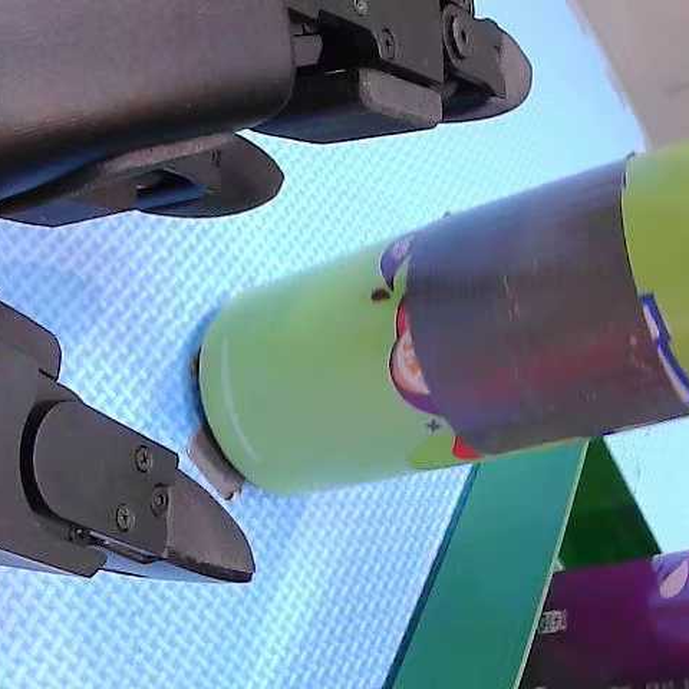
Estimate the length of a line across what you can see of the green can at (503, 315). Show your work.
Actual span ~ 5.0 cm
Opposite edges: (481, 207), (530, 445)
Span in pixels = sqrt((530 - 481)**2 + (445 - 207)**2) = 243 px
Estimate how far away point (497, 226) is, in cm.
19.1
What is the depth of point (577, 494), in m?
0.341
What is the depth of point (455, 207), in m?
0.367
